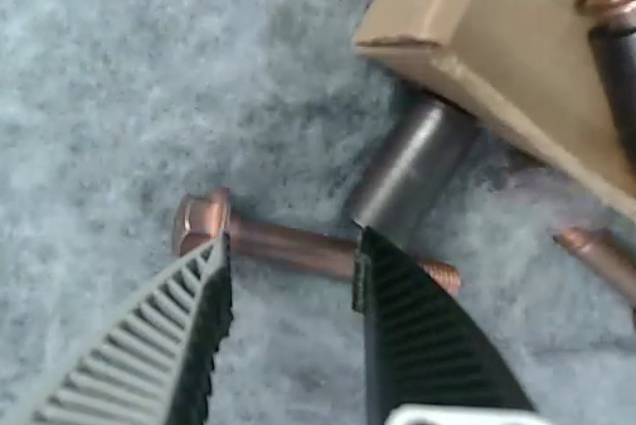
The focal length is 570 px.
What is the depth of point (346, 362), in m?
0.14
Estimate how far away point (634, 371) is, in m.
0.15
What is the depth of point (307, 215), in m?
0.14
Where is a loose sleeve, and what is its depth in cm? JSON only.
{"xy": [409, 169], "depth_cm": 12.7}
